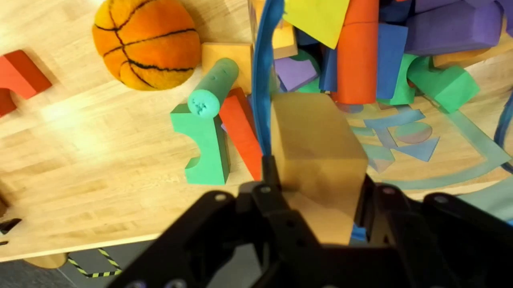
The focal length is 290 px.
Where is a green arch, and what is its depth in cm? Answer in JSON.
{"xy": [208, 150], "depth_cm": 51.0}
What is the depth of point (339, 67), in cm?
29.9
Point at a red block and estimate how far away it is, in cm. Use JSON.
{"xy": [243, 134], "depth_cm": 43.7}
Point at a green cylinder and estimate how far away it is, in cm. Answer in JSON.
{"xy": [212, 87], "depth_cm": 33.6}
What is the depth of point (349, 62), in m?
0.287
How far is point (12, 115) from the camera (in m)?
0.593
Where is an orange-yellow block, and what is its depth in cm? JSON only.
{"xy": [320, 128], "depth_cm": 15.2}
